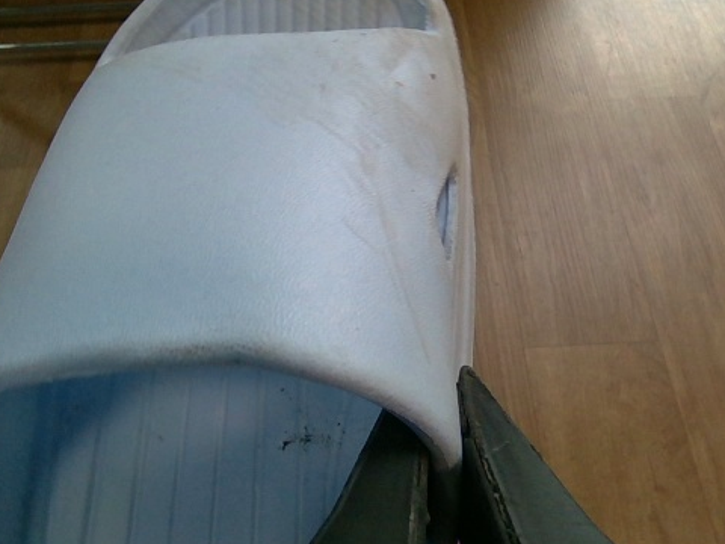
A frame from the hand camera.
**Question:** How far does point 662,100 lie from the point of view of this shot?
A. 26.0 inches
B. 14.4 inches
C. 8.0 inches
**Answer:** A.

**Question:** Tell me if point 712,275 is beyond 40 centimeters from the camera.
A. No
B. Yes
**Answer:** B.

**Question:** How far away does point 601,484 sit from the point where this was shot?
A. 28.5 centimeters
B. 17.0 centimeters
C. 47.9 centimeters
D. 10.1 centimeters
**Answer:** C.

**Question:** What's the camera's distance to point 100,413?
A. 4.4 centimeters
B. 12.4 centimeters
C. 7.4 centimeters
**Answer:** B.

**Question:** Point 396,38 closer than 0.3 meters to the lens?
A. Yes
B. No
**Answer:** A.

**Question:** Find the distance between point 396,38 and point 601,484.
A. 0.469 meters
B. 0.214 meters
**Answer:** A.

